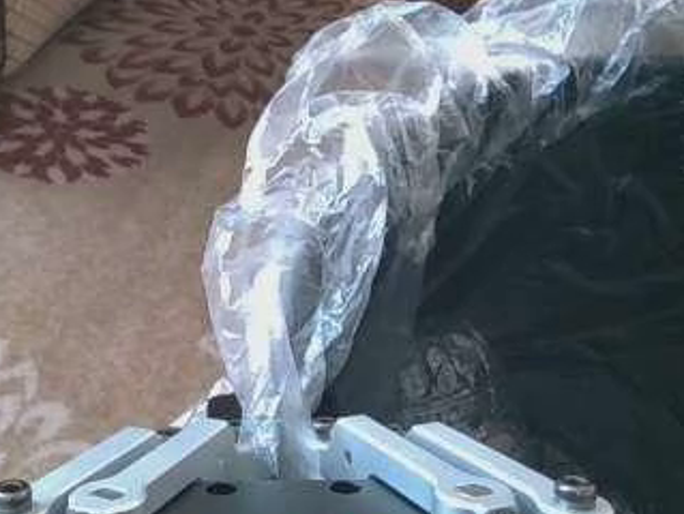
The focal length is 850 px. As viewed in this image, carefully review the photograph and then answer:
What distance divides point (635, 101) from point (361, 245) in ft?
0.341

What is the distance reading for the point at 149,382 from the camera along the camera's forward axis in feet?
2.439

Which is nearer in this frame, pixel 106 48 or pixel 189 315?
pixel 189 315

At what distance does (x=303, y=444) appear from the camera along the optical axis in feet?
0.562

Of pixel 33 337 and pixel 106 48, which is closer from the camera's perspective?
pixel 33 337

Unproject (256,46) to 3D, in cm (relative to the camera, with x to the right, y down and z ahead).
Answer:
(-13.3, -32.8, 129.9)

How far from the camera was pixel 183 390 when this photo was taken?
74.4cm

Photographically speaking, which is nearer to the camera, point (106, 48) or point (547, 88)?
point (547, 88)

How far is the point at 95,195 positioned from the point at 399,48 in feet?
2.533

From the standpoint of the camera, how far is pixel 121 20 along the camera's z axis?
127.1 cm

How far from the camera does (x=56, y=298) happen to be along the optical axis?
0.793 metres

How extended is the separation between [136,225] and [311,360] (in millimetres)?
761

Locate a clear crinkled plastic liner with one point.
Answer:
(387,161)

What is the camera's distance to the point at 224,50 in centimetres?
127.0

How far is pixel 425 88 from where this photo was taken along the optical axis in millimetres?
209

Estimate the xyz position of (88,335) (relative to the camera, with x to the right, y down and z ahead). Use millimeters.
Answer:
(-234, 73, 768)

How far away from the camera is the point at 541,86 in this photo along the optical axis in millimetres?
226

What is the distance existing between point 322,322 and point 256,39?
1.202m
